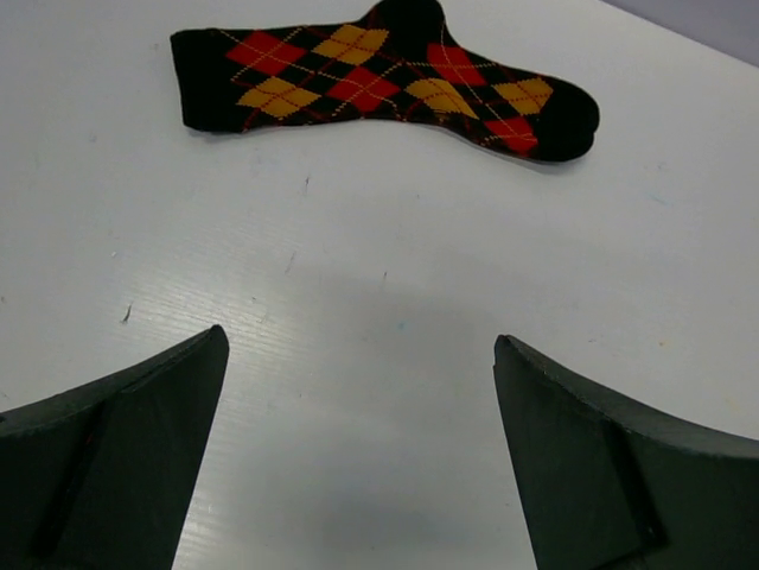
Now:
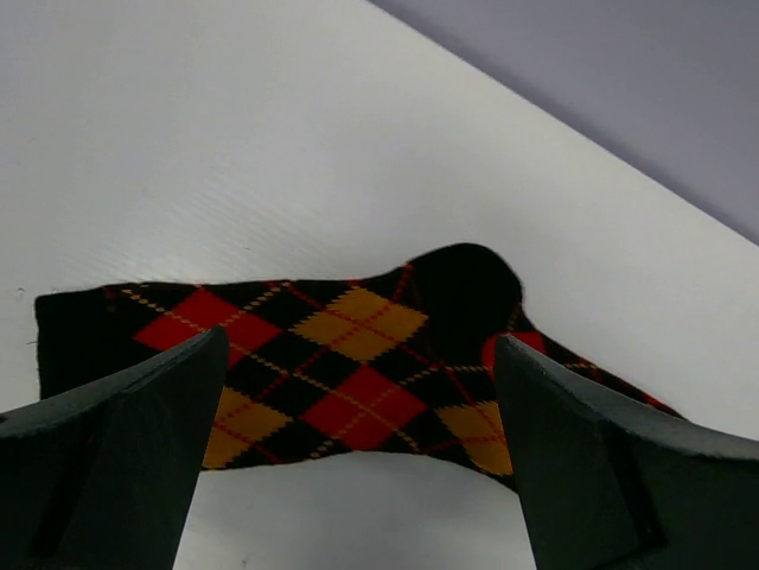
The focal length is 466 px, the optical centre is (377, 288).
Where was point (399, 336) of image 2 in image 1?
[375, 48]
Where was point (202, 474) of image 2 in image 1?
[274, 132]
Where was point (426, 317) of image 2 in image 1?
[388, 32]
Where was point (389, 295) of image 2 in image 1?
[365, 26]
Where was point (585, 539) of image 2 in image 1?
on the gripper
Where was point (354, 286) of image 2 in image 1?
[343, 25]
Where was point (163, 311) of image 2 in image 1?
[238, 42]
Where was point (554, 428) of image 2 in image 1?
on the gripper
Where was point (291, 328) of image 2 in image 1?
[312, 50]
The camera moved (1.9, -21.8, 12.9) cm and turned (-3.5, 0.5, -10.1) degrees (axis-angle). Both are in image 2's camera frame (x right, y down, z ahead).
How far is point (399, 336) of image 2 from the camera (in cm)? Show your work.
Same point in image 1: (375, 48)
Lens distortion: small
Without the rotation = (375, 48) rotated by (3.5, -0.5, 10.1) degrees = (417, 14)
Disparity in y = 14 - 336 = -322 px
Pixels from centre = 14 - 288 = -274 px
Depth = (focal length * move down - pixels from centre * move ahead) / disparity = (466 * (-21.8) - (-274) * 12.9) / (-322) = (-10158.8 - (-3534.6)) / (-322) = -6624.2 / (-322) = 20.6 cm
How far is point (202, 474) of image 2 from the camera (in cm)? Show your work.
Same point in image 1: (274, 132)
Lens distortion: small
Without the rotation = (274, 132) rotated by (3.5, -0.5, 10.1) degrees = (299, 83)
Disparity in y = 83 - 474 = -391 px
Pixels from centre = 83 - 288 = -205 px
Depth = (focal length * move down - pixels from centre * move ahead) / disparity = (466 * (-21.8) - (-205) * 12.9) / (-391) = (-10158.8 - (-2644.5)) / (-391) = -7514.3 / (-391) = 19.2 cm
